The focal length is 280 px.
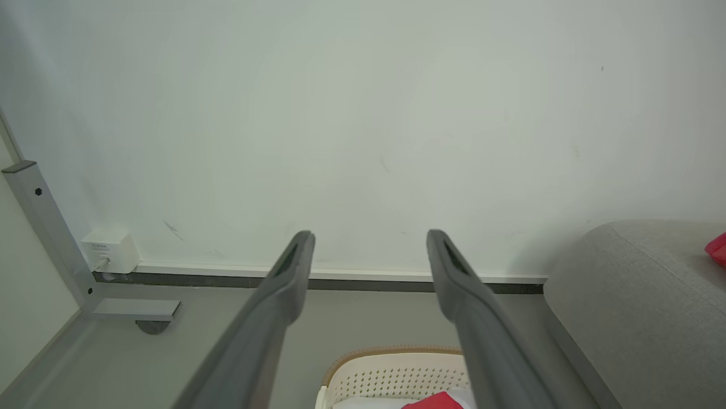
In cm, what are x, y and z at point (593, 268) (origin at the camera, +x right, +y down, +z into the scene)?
(45.5, 10.2, 53.0)

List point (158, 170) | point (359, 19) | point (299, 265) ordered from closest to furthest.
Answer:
point (299, 265), point (359, 19), point (158, 170)

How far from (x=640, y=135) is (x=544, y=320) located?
493mm

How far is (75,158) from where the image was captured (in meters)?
0.538

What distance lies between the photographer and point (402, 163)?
58.6 centimetres

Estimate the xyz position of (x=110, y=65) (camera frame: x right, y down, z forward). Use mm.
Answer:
(-444, -266, 462)

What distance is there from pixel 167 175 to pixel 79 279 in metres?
0.258

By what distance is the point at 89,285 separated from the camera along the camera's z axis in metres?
0.528

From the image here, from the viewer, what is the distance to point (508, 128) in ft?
1.839

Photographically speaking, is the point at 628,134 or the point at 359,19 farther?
the point at 628,134

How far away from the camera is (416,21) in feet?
1.506

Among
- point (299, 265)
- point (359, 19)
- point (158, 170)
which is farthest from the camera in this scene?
point (158, 170)

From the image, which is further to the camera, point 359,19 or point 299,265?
point 359,19

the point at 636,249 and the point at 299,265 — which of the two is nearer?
the point at 299,265

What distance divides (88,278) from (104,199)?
173 millimetres

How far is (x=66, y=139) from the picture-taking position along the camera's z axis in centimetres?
51.8

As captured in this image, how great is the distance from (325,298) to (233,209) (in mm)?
320

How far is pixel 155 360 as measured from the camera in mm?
541

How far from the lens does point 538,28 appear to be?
47.1 centimetres

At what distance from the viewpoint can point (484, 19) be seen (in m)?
0.462

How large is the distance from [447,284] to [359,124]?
1.638 ft

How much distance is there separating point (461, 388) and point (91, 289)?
0.747 metres

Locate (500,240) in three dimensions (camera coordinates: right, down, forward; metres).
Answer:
(0.356, 0.062, 0.710)
